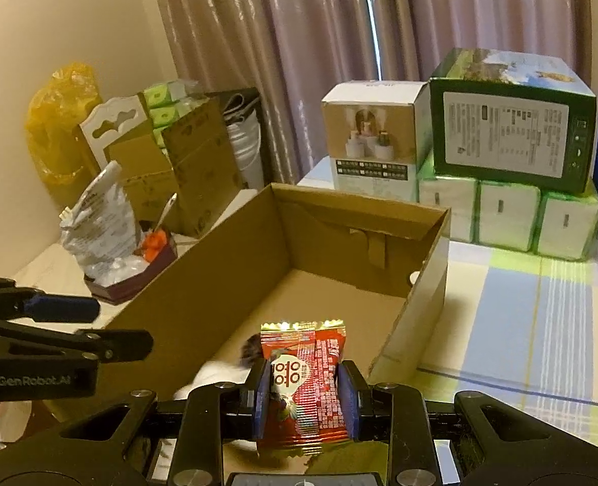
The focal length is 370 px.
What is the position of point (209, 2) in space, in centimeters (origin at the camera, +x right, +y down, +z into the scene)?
(-41.7, -114.1, 150.2)

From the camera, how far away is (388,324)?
0.41m

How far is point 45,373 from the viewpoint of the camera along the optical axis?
0.12 m

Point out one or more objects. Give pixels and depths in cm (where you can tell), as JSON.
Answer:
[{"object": "dark tuft", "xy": [252, 349]}, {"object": "red snack packet", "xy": [305, 383], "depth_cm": 13.5}, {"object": "open cardboard box", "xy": [183, 292], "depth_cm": 36.3}]

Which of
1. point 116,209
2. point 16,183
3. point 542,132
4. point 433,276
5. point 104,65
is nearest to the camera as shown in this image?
point 433,276

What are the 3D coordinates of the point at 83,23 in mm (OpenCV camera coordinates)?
(-980, -1035, 1332)

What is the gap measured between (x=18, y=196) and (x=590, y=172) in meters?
1.80

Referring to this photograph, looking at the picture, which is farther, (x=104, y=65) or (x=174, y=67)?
(x=174, y=67)

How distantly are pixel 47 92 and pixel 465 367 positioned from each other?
161.3 centimetres

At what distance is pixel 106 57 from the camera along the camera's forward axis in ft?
4.91

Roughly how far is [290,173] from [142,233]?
831 mm

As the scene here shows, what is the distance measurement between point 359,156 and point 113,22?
1659 millimetres

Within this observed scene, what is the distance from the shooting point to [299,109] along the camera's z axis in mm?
1632

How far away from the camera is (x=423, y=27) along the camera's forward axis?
120.6 cm

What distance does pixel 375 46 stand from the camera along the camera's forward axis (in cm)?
132.3

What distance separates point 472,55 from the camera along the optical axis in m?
0.50

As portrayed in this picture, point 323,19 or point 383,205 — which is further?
point 323,19

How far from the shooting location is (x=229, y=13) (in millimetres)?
1498
